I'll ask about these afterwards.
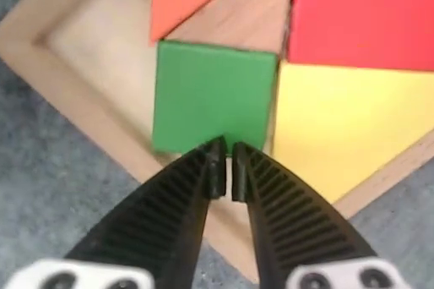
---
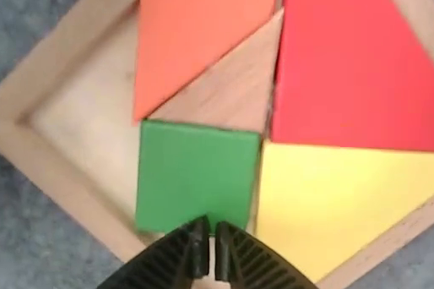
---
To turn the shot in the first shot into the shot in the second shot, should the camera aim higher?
Yes
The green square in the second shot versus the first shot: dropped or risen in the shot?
Dropped
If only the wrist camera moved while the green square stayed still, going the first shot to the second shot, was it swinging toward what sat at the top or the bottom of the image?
The top
